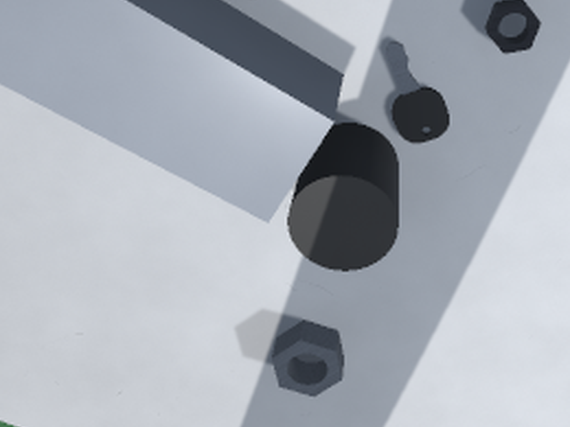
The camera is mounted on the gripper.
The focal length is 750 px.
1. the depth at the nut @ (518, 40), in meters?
Approx. 0.297 meters.
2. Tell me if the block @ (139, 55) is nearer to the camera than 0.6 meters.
Yes.
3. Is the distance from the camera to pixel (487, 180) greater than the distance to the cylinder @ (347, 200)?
Yes.
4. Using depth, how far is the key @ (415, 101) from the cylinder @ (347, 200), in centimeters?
Approx. 6.1 centimeters.
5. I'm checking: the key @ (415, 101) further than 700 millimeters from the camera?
No.
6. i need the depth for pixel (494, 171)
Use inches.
Approx. 13.1 inches.
